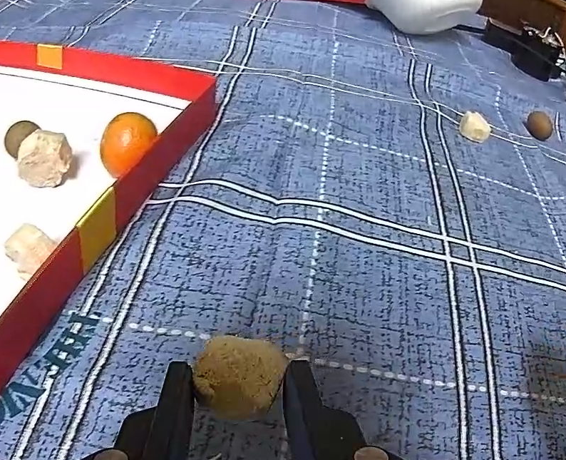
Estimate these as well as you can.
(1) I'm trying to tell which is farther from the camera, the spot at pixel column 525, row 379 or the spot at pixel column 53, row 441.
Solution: the spot at pixel column 525, row 379
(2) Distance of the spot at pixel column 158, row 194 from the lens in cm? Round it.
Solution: about 21 cm
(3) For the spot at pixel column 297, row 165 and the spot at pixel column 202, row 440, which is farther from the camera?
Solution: the spot at pixel column 297, row 165
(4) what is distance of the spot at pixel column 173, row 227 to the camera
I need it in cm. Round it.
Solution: about 19 cm
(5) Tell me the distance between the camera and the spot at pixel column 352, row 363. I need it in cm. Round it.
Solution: about 16 cm
